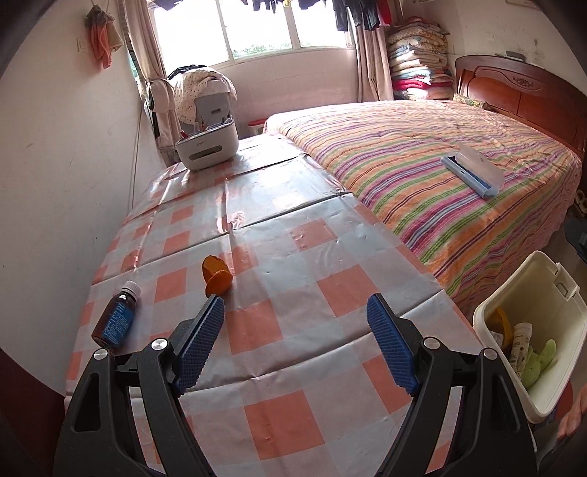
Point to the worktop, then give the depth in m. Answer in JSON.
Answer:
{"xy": [294, 264], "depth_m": 0.285}

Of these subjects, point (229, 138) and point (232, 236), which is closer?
point (232, 236)

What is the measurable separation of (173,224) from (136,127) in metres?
1.073

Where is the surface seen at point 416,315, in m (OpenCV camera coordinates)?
(0.124, 0.075, 0.196)

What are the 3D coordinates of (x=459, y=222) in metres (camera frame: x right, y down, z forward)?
(0.249, -0.029, 0.276)

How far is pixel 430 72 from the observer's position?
1.526 metres

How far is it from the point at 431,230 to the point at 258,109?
2522mm

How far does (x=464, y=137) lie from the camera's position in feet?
1.858

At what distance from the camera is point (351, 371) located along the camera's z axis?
6.72 inches

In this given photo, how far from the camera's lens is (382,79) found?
2021mm

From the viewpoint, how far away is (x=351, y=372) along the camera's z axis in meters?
0.170

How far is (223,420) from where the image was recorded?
148 mm

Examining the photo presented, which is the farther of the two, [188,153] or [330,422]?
[188,153]

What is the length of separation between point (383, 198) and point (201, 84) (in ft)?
6.249

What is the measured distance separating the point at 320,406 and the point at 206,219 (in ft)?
1.242

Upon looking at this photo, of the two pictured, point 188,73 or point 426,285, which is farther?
point 188,73

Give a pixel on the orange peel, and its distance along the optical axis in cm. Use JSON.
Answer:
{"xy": [217, 274], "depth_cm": 24.6}

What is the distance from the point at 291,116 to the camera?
1.141 metres

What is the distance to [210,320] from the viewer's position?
0.096m
